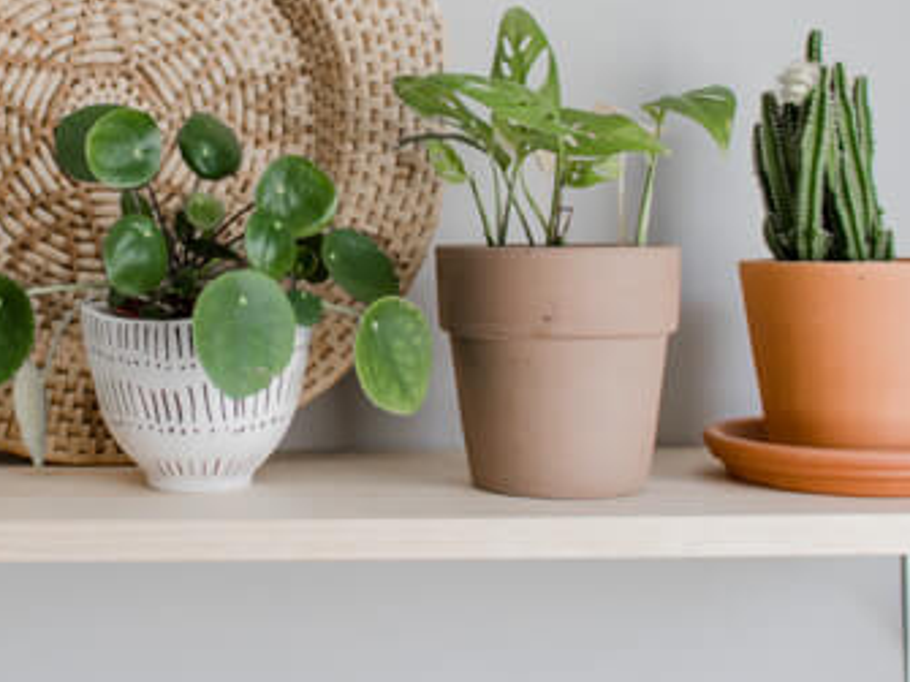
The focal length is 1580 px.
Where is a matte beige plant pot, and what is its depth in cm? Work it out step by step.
Position in the image: (560, 362)
Edge pixels: (555, 248), (566, 498)
Size in the image = √((566 - 555)² + (498 - 248)²) = 250 px
Actual size ≈ 13.0 cm
Depth = focal length · actual size / size in the image = 1580 · 13.0 / 250 = 82.2 cm
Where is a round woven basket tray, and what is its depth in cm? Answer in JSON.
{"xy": [71, 23], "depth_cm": 95.9}
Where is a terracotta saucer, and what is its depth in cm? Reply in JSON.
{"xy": [854, 463], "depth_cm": 82.1}
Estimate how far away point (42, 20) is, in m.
0.958
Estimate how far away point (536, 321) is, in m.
0.816
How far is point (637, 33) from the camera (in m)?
1.005
